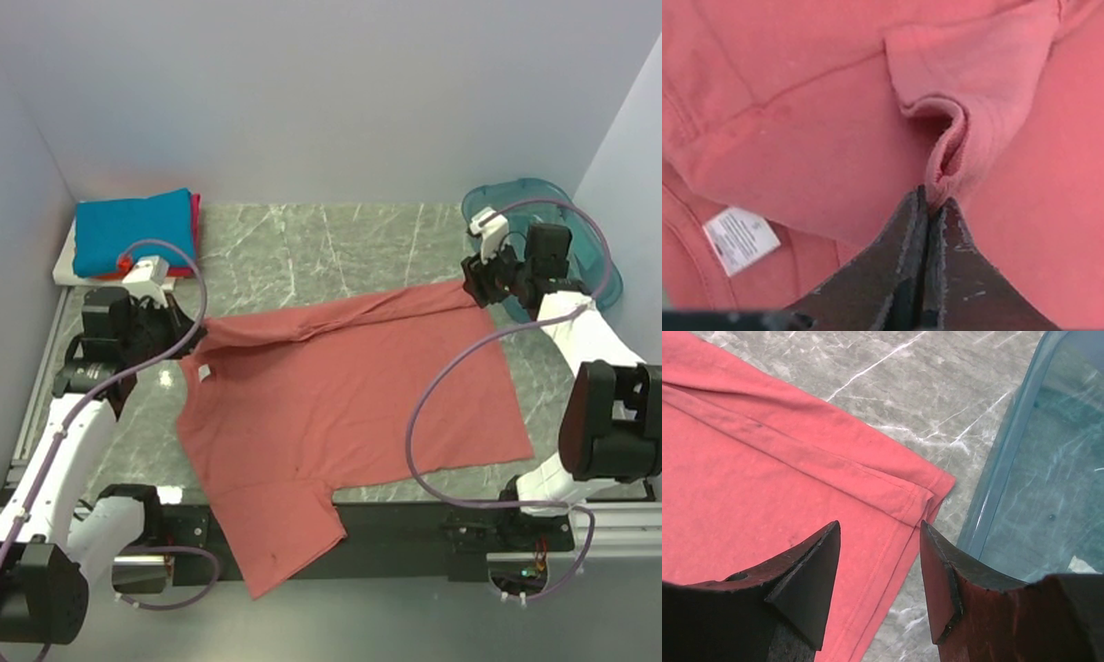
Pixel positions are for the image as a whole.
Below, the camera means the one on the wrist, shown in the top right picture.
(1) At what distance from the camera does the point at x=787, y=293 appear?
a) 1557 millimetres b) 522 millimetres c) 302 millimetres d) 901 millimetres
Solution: c)
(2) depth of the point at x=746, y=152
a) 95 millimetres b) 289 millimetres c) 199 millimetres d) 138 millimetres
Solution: b)
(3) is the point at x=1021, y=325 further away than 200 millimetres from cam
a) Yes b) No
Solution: b)
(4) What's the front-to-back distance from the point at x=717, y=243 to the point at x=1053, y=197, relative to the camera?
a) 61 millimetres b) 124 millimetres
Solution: a)
